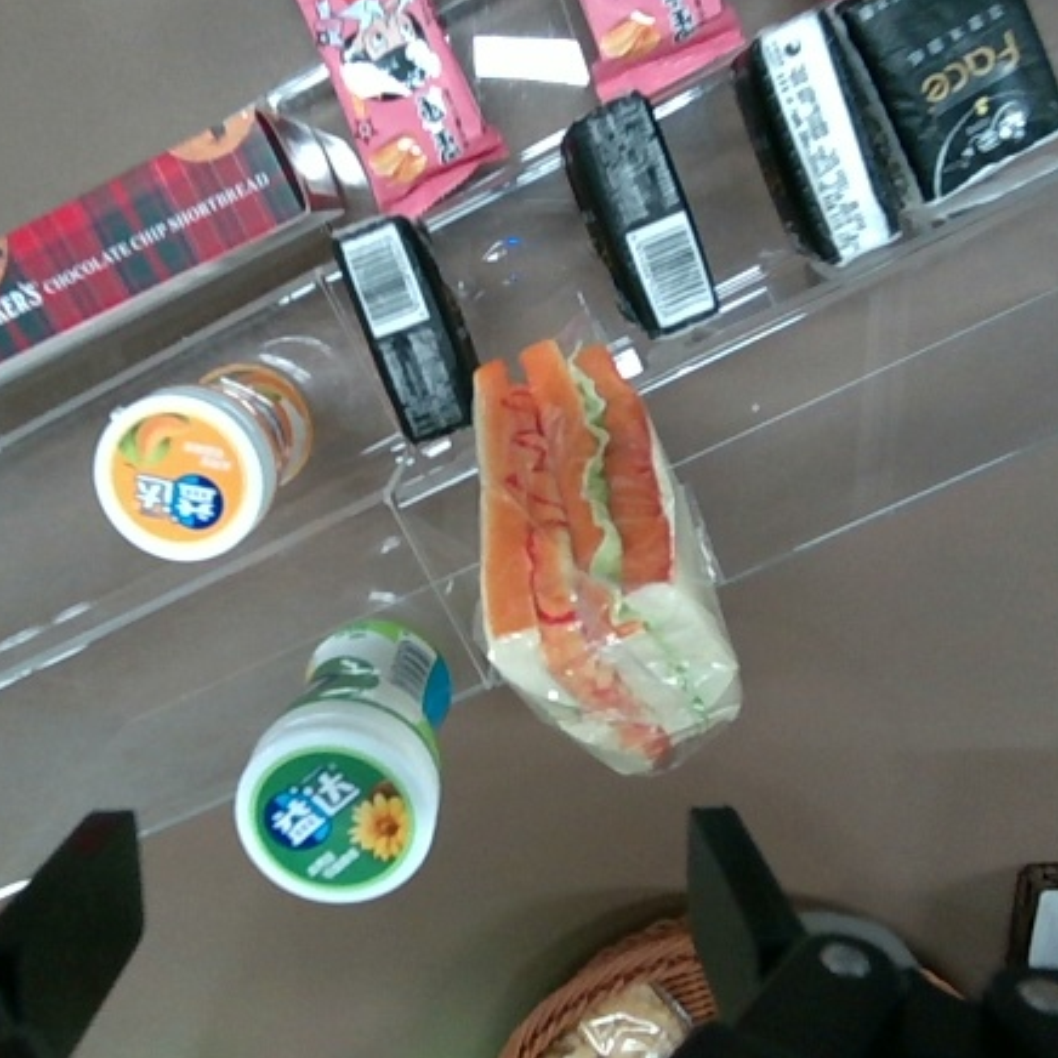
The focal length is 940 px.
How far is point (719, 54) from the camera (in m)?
0.36
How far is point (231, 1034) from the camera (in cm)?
56.2
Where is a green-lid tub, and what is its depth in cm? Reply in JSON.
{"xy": [340, 789], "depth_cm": 25.1}
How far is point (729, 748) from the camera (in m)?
0.49
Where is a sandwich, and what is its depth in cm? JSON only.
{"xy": [595, 556], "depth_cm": 21.6}
